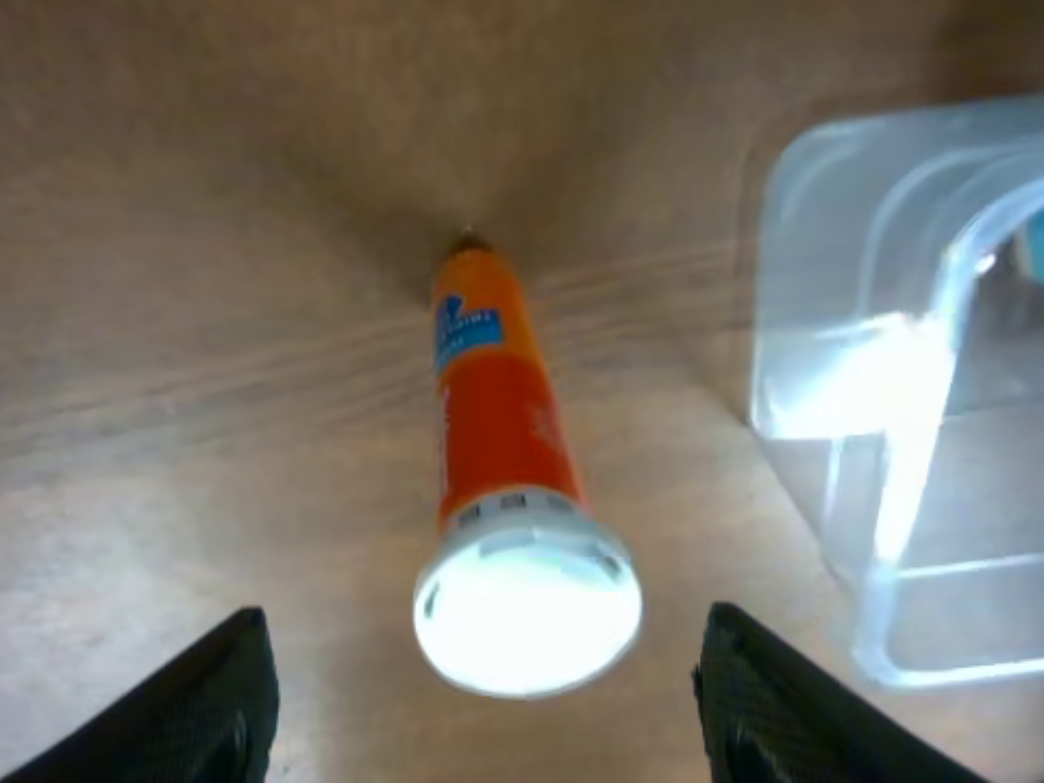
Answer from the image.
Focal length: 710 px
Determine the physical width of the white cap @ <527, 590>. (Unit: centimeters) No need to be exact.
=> ~3 centimeters
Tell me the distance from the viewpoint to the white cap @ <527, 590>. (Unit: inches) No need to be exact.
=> ~4 inches
